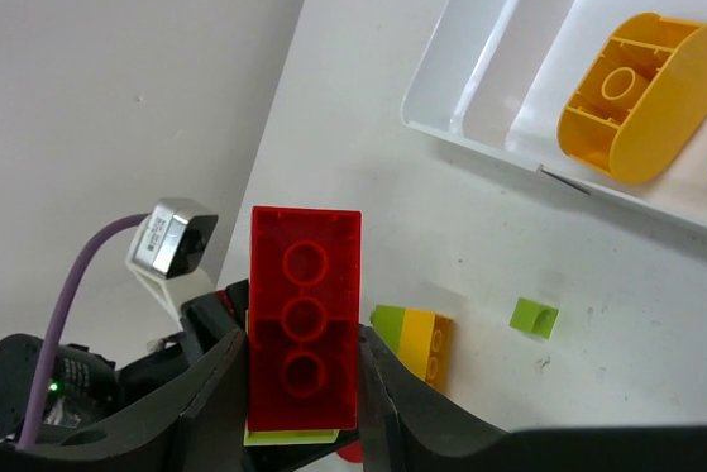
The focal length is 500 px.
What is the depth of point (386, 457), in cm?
7.8
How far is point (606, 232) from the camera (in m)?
0.233
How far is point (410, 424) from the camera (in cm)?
7.8
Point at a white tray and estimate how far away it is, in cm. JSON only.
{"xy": [519, 36], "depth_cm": 26.8}
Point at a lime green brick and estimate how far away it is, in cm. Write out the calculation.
Location: (534, 318)
Opposite edges: (513, 311), (554, 325)
Size in the image = √((554 - 513)² + (325 - 311)²) = 43 px
Physical size ≈ 2.1 cm
Distance = focal length · physical size / size in the image = 500 · 2.1 / 43 = 24.4 cm
